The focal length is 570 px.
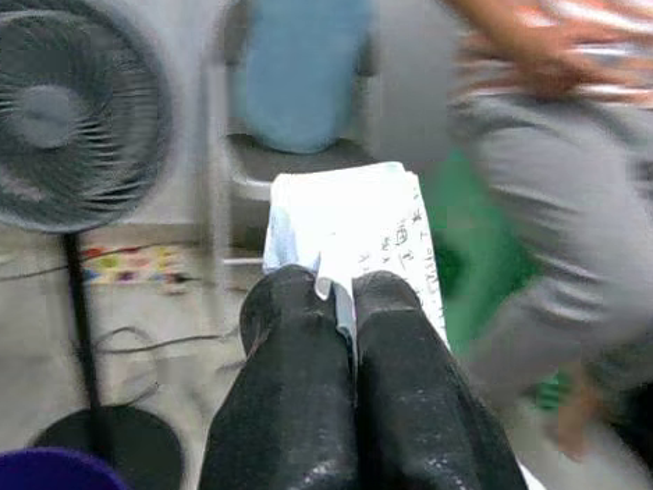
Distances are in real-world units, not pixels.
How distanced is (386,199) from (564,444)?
45.11 inches

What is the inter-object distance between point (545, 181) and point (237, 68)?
0.754 meters

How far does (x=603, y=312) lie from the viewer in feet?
2.332

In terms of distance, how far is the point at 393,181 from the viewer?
12.7cm

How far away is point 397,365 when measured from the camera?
0.068 metres

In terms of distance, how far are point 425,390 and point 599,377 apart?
3.380ft

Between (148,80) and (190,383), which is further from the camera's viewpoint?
(190,383)

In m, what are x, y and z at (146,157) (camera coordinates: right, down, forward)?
(-0.191, -0.092, 0.592)

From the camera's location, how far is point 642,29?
0.856 metres

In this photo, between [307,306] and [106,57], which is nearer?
[307,306]

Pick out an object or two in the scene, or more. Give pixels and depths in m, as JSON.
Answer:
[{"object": "white paper", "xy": [359, 234], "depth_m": 0.119}]

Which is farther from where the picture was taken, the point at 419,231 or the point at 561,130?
the point at 561,130

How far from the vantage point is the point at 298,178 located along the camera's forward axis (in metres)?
0.121

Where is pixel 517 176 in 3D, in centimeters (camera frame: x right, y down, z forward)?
(27.2, -9.8, 83.9)

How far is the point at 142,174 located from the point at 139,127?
49 millimetres

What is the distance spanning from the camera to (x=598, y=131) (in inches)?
31.67

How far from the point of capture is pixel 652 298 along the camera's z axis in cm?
69.4

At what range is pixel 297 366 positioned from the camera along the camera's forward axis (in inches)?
2.54
